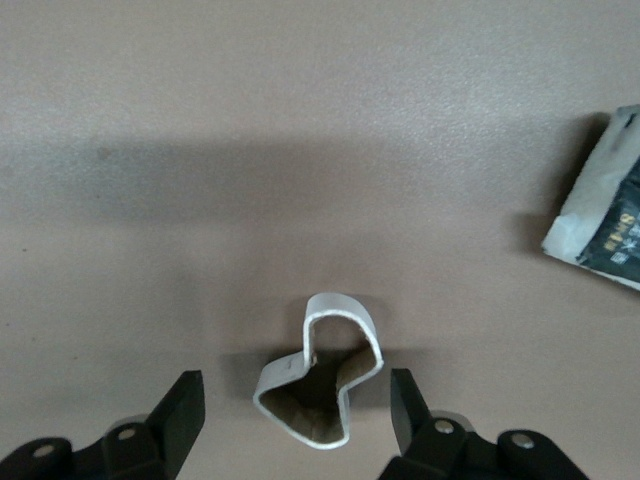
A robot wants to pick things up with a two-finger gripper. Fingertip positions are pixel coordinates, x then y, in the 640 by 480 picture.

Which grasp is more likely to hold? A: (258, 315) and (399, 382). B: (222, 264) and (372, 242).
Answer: A

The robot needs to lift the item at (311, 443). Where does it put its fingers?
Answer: [[267, 329], [381, 395]]

